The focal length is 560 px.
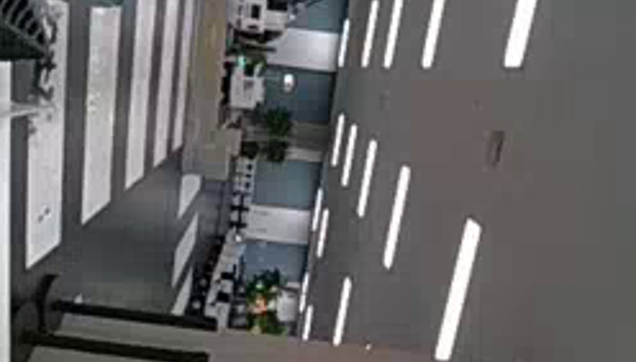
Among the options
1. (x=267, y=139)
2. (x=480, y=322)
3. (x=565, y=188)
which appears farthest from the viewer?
(x=267, y=139)

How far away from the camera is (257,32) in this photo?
9807 millimetres

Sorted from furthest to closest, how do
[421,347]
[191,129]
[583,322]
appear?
[191,129] > [421,347] > [583,322]

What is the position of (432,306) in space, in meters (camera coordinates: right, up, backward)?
(1.016, -1.147, -5.109)

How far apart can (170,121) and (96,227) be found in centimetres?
221.2

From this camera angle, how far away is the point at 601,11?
319.7 centimetres

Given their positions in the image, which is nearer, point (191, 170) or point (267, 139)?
point (191, 170)

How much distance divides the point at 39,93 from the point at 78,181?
785 millimetres

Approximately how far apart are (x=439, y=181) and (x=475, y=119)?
868 millimetres

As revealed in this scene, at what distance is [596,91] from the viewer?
3.110 m

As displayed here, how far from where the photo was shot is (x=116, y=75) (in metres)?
3.496

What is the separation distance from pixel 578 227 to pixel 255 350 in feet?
6.050

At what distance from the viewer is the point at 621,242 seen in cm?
268.7

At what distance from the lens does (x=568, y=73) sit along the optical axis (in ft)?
11.290

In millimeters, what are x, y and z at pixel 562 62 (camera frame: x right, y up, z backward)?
(1437, 693, -3529)

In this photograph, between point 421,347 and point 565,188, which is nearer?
point 565,188

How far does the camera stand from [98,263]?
361.1 centimetres

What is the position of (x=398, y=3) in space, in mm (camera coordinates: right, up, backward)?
(1161, 2619, -8650)

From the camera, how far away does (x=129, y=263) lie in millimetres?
4465

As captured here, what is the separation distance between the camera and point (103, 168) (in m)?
3.423

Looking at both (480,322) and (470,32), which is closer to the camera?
(480,322)

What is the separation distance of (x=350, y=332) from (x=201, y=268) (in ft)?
11.447

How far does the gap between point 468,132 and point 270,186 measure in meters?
8.423
